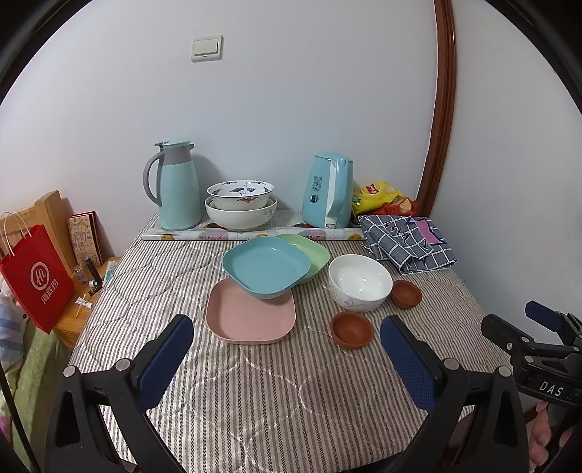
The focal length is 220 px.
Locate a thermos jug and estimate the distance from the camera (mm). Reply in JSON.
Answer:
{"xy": [175, 186], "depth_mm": 500}

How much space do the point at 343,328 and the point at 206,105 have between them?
2.157 ft

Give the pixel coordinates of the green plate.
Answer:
(313, 251)

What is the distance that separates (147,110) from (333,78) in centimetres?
56.9

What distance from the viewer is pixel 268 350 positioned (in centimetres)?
31.3

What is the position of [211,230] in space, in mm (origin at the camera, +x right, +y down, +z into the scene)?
(-193, -58, 547)

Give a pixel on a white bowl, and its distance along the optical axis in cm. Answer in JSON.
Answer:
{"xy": [360, 282], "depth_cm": 42.7}

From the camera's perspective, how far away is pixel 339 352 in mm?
318

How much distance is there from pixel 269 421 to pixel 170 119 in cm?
74.7

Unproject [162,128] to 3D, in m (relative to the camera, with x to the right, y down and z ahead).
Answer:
(-0.378, -0.375, 0.519)

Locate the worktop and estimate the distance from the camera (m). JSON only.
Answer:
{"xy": [276, 393], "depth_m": 0.258}

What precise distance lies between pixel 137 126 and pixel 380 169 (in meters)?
0.82

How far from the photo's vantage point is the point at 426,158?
0.68 m

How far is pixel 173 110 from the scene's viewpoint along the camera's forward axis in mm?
496

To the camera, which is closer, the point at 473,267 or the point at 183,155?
the point at 183,155

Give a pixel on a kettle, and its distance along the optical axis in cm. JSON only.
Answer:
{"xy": [329, 191], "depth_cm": 55.2}

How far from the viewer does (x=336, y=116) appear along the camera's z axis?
583 mm

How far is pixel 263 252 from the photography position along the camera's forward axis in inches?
17.45

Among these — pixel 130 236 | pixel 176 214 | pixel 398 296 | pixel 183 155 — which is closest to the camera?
pixel 398 296

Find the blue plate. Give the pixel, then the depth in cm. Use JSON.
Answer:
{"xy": [266, 267], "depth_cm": 41.2}

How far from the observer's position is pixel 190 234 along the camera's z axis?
52.3cm

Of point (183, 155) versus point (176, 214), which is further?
point (176, 214)

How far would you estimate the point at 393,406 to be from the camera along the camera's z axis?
0.773ft
